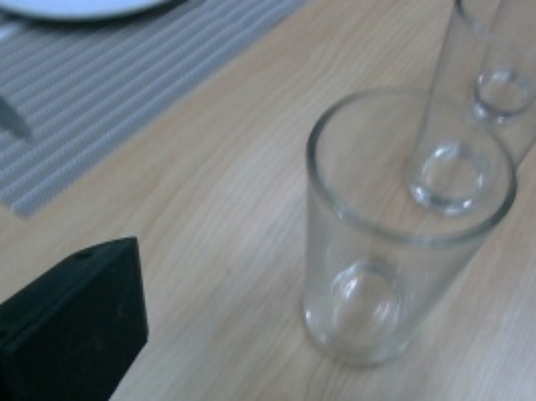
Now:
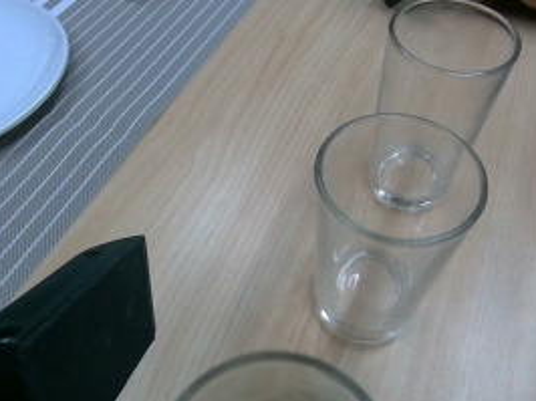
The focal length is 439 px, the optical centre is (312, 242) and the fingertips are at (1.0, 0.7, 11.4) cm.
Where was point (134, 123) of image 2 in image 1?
[257, 22]
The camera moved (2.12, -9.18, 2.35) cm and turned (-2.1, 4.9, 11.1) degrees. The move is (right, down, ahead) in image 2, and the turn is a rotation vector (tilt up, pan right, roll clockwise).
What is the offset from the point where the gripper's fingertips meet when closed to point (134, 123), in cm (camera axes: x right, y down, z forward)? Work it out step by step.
Same point in image 1: (257, 22)
Lens distortion: small
Without the rotation = (257, 22) rotated by (2.1, -4.9, -11.1) degrees = (172, 16)
Shift in y = 16 − 123 = -107 px
Pixels from centre = 16 − 242 = -226 px
Depth = (focal length × move down − pixels from centre × move ahead) ÷ shift = (439 × (-9.18) − (-226) × 2.35) ÷ (-107) = (-4030.02 − (-531.1)) ÷ (-107) = -3498.92 ÷ (-107) = 32.7 cm
Right of the camera = (x − centre x) × depth ÷ focal length = (134 − 312) × 32.7 ÷ 439 = -13.3 cm
Down from the camera = (y − centre y) × depth ÷ focal length = (123 − 242) × 32.7 ÷ 439 = -8.9 cm
Offset = (right, down, depth) − fingertips = (-13.3, -8.9, 32.7) − (1.0, 0.7, 11.4) = (-14.3, -9.6, 21.3) cm
Between the fingers? no
